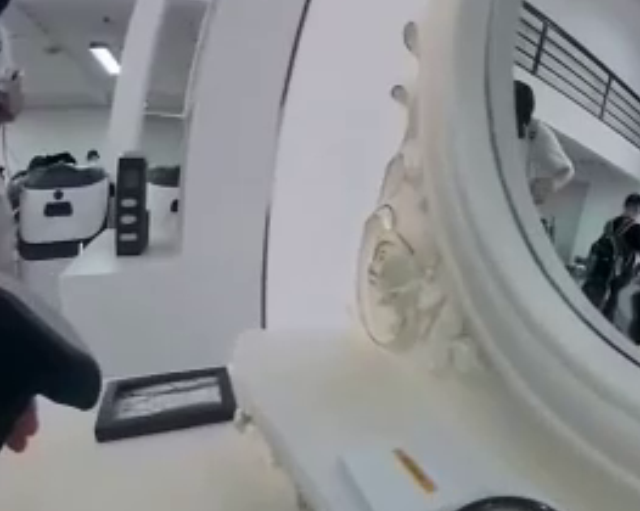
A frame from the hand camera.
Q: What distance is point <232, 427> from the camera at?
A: Depth: 0.40 meters.
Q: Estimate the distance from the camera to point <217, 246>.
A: 1.24 meters from the camera.
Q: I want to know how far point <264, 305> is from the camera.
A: 1.30 meters from the camera.
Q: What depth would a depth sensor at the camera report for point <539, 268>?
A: Roughly 0.20 meters from the viewpoint.
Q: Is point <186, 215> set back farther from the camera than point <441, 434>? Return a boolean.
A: True
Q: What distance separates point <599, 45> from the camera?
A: About 3.88 meters from the camera.
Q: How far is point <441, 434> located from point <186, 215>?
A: Straight line: 1.11 meters.
